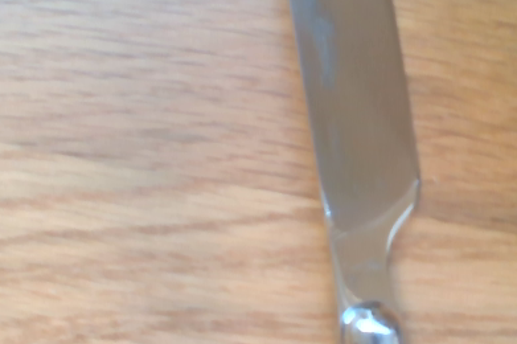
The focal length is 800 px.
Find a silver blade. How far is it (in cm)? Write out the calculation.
Pixel: (343, 12)
Edges: (306, 88), (403, 72)
Apparent size = √((403 − 306)² + (88 − 72)²) = 98 px
Physical size ≈ 1.7 cm
Distance = focal length × physical size / apparent size = 800 × 1.7 / 98 = 13.9 cm
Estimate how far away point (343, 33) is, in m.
0.137
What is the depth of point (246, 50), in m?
0.138
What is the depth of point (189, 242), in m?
0.140
